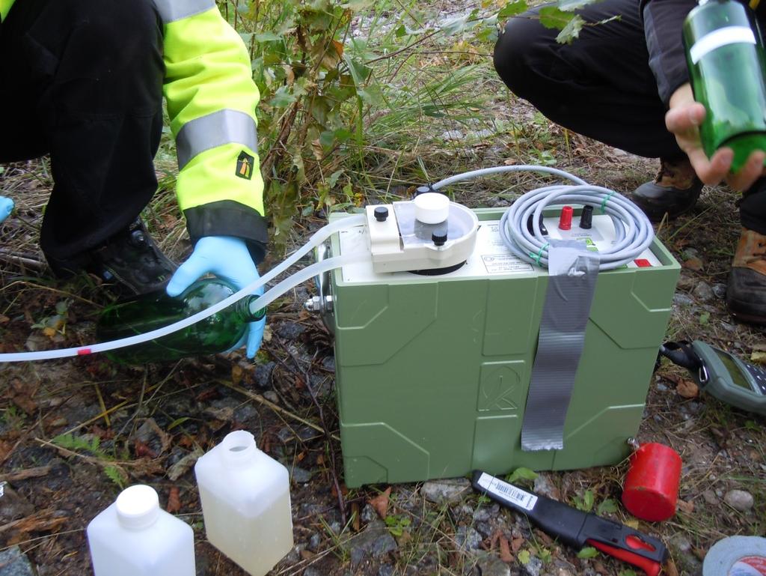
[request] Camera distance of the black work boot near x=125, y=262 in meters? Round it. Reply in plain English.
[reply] Its depth is about 1.4m.
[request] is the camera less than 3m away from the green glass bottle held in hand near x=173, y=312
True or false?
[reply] True.
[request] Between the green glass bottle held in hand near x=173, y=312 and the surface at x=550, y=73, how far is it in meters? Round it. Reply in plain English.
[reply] I'd say 0.8m.
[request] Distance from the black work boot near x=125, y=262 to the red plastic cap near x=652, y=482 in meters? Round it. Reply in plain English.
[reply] Looks like 0.8m.
